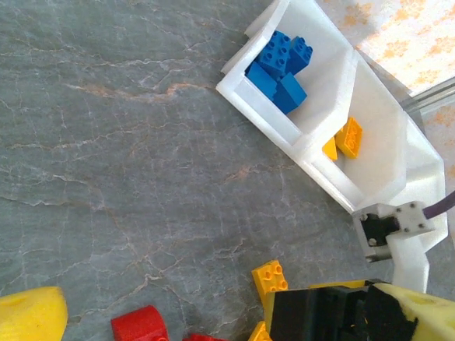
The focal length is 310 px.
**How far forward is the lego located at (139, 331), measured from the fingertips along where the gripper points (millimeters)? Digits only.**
76

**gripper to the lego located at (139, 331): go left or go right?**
left

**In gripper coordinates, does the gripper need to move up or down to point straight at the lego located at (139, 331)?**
down

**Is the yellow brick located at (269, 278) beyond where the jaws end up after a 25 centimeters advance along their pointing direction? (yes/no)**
No

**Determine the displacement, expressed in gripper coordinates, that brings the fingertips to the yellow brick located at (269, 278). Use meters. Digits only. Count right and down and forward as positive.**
(0.055, 0.136, 0.160)

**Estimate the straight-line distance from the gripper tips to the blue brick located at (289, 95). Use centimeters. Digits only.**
32.4

